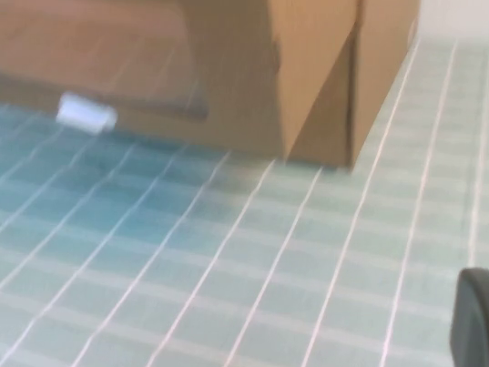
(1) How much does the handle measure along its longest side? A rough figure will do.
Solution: 0.04 meters
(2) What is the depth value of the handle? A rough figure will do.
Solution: 0.34 meters
